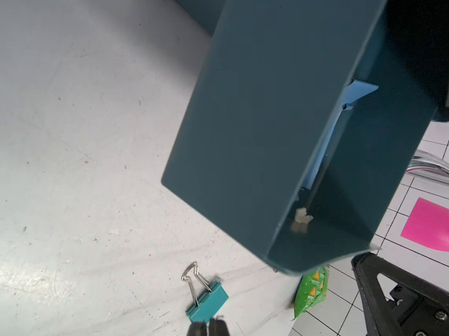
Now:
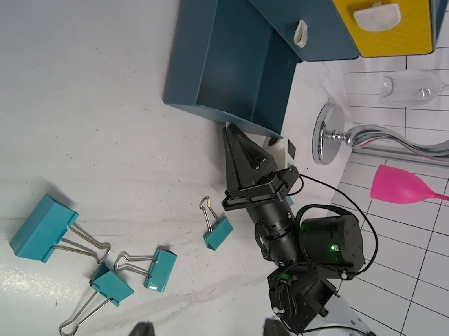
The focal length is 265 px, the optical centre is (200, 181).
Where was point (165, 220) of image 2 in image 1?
[126, 312]
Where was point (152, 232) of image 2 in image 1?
[103, 335]
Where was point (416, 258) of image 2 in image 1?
hidden
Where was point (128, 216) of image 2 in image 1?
[57, 329]
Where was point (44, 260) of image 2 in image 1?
out of view
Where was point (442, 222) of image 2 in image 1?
out of view
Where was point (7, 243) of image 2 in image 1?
out of view
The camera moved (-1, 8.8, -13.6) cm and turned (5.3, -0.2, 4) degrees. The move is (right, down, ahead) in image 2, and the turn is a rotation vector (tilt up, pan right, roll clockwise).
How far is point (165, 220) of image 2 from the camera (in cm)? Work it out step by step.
In image 1: (126, 312)
Lens distortion: small, but non-square pixels can throw off triangulation
Estimated depth ≈ 36.7 cm
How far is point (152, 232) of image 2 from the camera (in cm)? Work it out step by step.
In image 1: (103, 335)
Lens distortion: small, but non-square pixels can throw off triangulation
Estimated depth ≈ 35.5 cm
